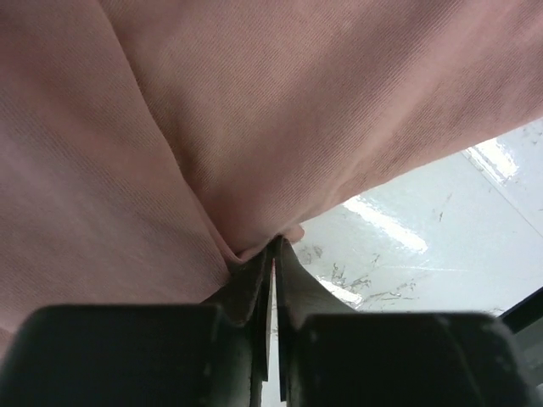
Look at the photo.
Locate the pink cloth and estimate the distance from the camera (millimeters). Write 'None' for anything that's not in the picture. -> (212, 127), 106mm
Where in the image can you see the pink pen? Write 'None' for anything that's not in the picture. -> None
